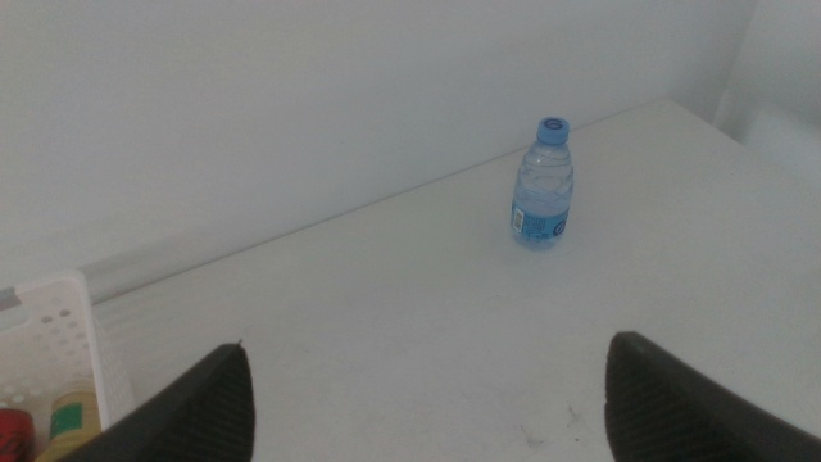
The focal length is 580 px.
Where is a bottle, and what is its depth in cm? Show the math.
Location: (543, 191)
Edges: (517, 177), (572, 188)
Span in the image = √((572 − 517)² + (188 − 177)²) = 56 px
Actual span ≈ 6.2 cm
Distance from the camera = focal length × actual span / span in the image = 580 × 6.2 / 56 = 64.2 cm
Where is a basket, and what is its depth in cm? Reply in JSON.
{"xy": [55, 345], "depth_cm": 53.8}
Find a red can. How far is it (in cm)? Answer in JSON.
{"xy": [16, 419], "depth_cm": 51.8}
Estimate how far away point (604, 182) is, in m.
0.784
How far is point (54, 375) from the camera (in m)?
0.556
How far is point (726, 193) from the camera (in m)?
0.752
